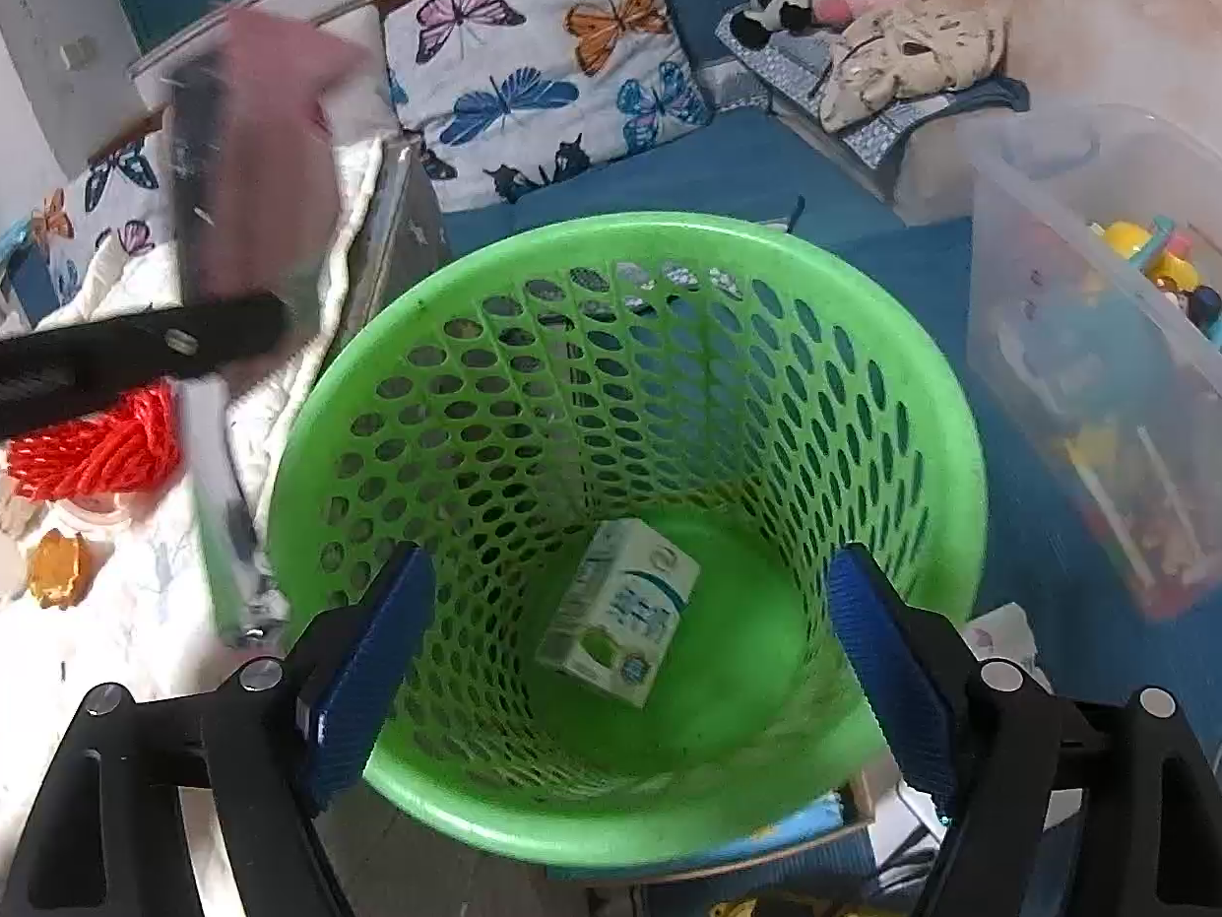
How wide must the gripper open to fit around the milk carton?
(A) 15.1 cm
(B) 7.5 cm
(B)
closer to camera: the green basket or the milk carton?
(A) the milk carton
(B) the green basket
(B)
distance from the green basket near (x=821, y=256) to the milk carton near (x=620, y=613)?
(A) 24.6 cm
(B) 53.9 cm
(A)
